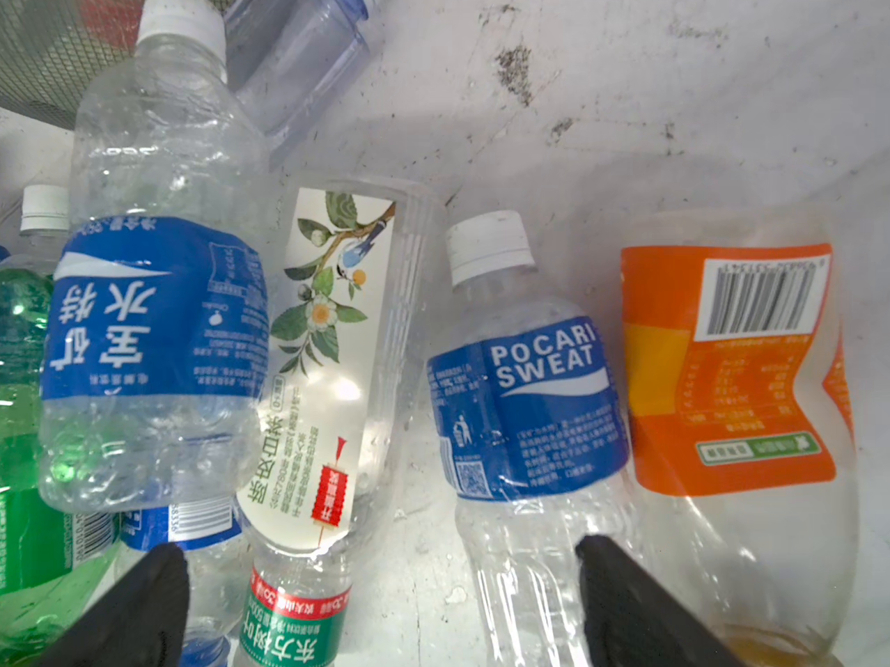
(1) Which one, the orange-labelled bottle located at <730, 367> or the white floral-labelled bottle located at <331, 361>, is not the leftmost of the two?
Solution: The orange-labelled bottle.
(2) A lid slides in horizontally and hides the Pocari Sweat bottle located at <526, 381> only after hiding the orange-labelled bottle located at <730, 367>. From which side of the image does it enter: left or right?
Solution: Right.
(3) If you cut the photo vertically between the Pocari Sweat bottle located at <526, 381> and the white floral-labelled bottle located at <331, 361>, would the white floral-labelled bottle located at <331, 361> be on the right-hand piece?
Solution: No.
